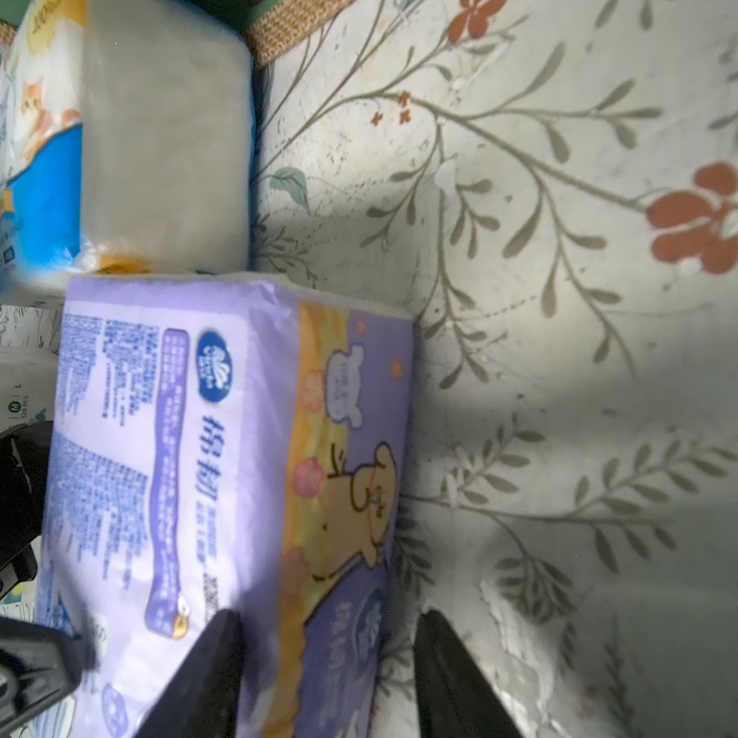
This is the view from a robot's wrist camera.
The left/right gap between the gripper fingers and the cartoon-printed pack at column 233, row 408 measures 2 centimeters to the left.
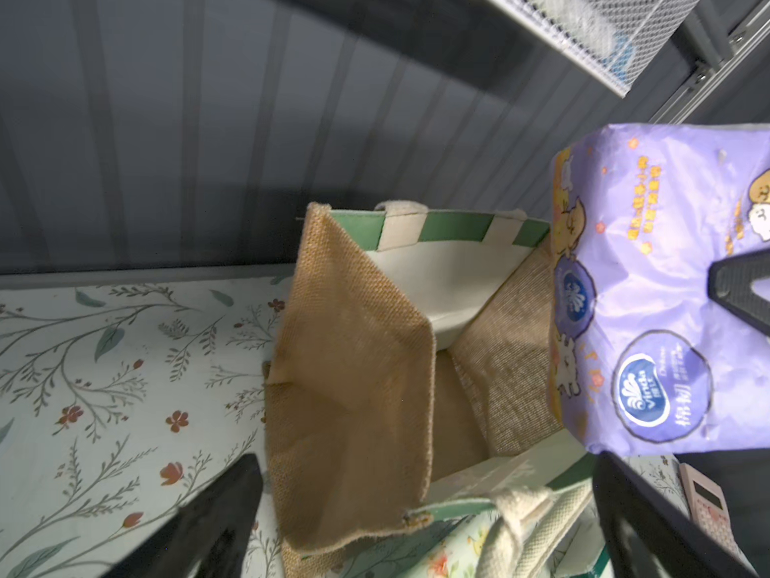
The left/right gap between the gripper fingers and the lavender tissue pack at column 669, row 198 measures 10 centimeters to the right.
